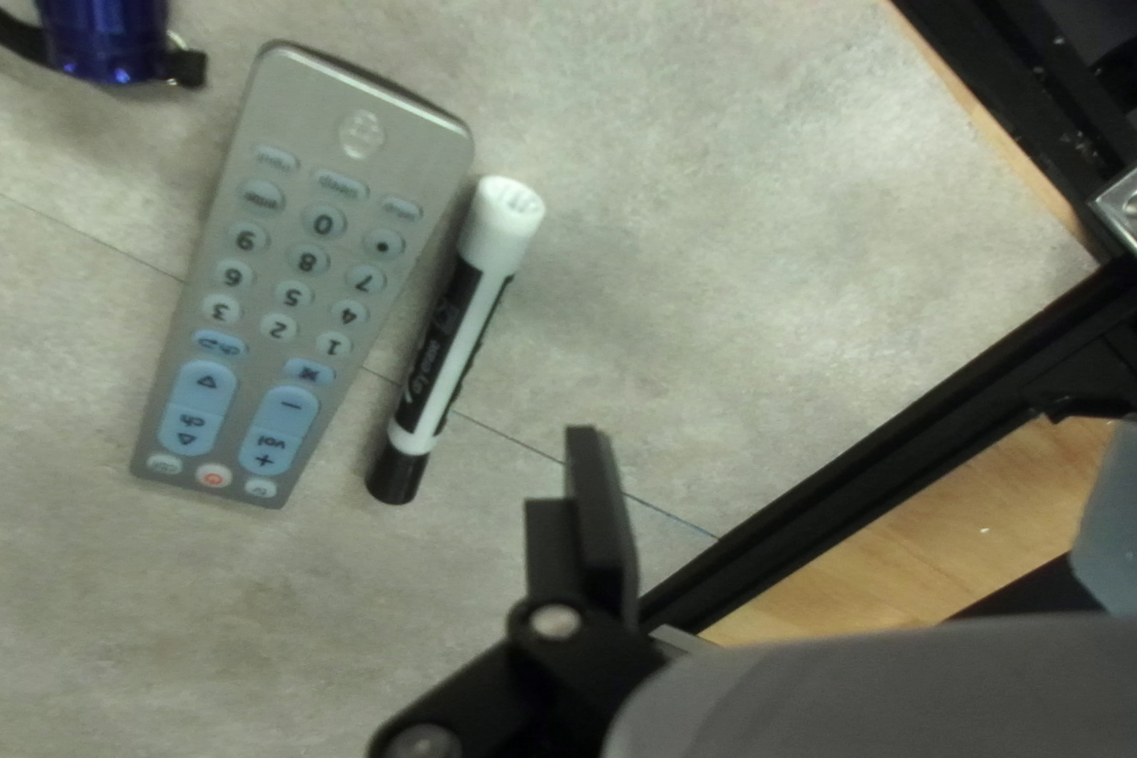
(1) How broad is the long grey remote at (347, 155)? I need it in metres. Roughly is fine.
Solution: 0.05 metres wide.
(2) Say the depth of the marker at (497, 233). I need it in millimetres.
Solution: Around 218 millimetres.
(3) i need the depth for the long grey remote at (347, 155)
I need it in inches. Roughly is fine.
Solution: Estimated at 7 inches.
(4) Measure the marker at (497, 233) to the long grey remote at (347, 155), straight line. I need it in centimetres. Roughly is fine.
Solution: My estimate is 4 centimetres.
